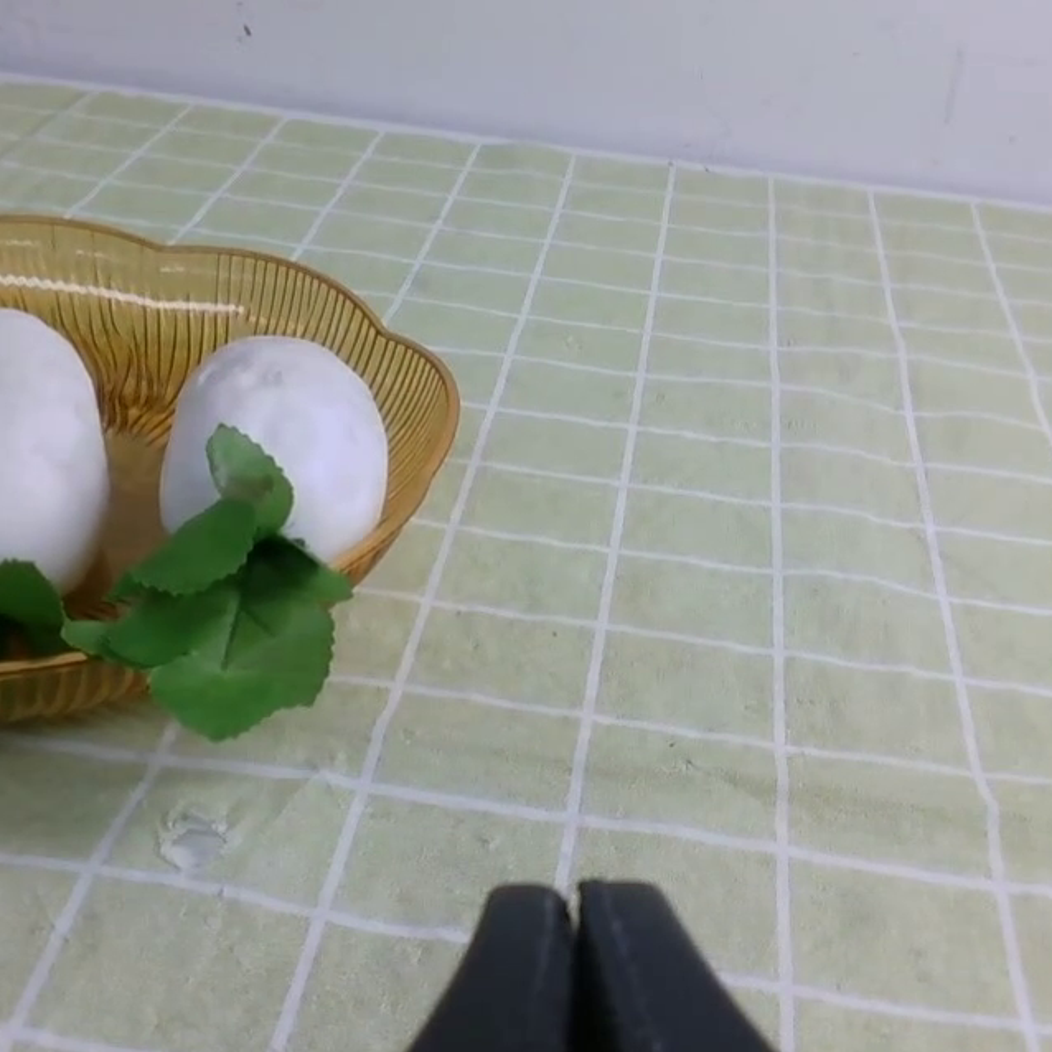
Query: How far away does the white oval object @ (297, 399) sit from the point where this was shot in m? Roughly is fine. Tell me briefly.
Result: Approximately 0.36 meters.
